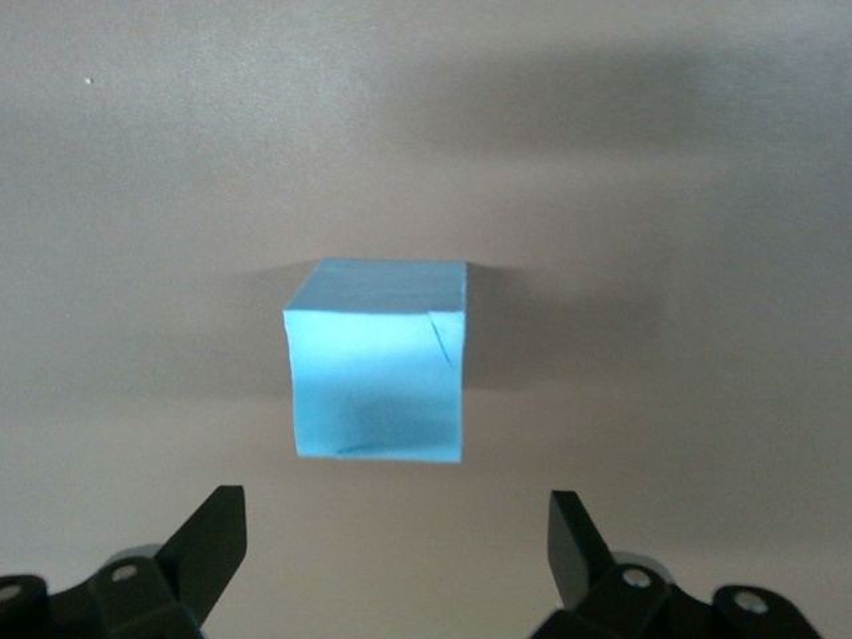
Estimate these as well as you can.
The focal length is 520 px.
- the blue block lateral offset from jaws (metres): left: 0.007
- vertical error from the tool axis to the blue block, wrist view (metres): up: 0.062
